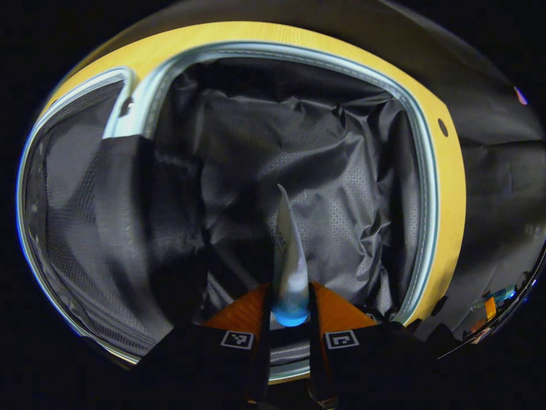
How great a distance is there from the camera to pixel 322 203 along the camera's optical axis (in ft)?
0.525

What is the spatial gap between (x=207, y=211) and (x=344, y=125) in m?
0.161

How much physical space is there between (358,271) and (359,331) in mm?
131

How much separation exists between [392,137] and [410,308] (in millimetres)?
218

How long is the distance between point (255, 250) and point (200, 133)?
12.3cm

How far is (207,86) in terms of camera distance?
0.114m

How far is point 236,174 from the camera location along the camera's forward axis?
0.473 ft

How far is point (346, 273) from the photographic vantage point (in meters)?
0.171

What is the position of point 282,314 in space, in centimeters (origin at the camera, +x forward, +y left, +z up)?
(10.5, -0.4, -8.7)

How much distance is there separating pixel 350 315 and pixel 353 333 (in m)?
0.024

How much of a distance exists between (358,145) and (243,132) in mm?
114

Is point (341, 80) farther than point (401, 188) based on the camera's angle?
No

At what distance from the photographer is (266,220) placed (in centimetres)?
15.2

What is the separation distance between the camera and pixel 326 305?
0.309 feet

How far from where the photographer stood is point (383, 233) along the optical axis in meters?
0.167

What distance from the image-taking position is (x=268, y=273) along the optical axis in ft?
0.511

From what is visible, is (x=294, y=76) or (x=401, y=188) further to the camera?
(x=401, y=188)

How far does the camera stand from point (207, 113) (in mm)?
129

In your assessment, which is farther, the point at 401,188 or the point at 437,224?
the point at 401,188

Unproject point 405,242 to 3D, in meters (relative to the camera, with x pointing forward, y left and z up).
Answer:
(0.140, -0.130, -0.043)

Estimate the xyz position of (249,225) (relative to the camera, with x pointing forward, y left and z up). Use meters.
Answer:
(0.151, 0.020, -0.020)
